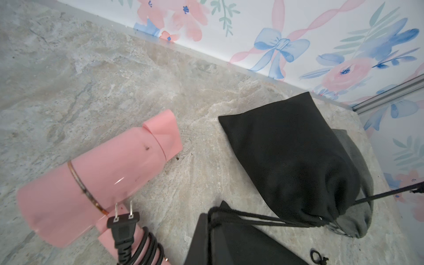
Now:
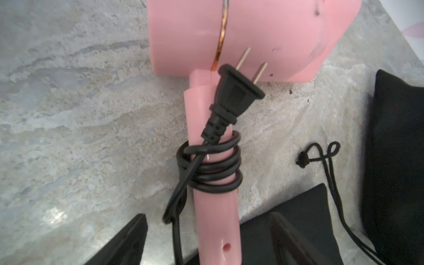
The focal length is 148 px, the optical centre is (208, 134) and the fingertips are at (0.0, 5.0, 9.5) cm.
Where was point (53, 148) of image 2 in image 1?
out of view
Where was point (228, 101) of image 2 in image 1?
[120, 237]
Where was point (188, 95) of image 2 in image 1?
[101, 239]
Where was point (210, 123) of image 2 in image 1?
[119, 253]
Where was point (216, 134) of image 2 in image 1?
[126, 256]
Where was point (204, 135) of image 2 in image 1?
[120, 261]
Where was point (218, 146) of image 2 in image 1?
[132, 258]
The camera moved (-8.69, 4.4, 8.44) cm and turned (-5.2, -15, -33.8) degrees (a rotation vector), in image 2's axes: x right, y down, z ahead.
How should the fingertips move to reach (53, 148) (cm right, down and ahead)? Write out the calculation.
In image 1: out of view, so can't triangulate
Estimated depth ~ 10.5 cm
Right of the camera = (x - centre x) * depth / focal length = (53 - 208) * 10.5 / 148 = -11.0 cm
Down from the camera = (y - centre y) * depth / focal length = (148 - 134) * 10.5 / 148 = 1.0 cm
Offset = (right, down, depth) - fingertips = (-11.0, 1.0, 10.5) - (0.0, 5.0, 9.5) = (-11.0, -4.0, 1.0) cm
Between the fingers? no
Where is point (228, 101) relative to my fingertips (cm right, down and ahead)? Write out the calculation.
In image 1: (120, 237)
Lens distortion: small
With the camera's turn undone = (120, 237) rotated by (5.2, 15, 33.8) degrees = (137, 163)
Shift in x = 137 - 228 = -91 px
Pixels from centre = 137 - 208 = -71 px
Depth = (focal length * move right - pixels from centre * move ahead) / shift = (148 * (-8.69) - (-71) * 8.44) / (-91) = (-1286.12 - (-599.24)) / (-91) = -686.88 / (-91) = 7.5 cm
Right of the camera = (x - centre x) * depth / focal length = (228 - 208) * 7.5 / 148 = 1.0 cm
Down from the camera = (y - centre y) * depth / focal length = (101 - 134) * 7.5 / 148 = -1.7 cm
Offset = (right, down, depth) - fingertips = (1.0, -1.7, 7.5) - (0.0, 5.0, 9.5) = (1.0, -6.7, -2.0) cm
Between the fingers? no
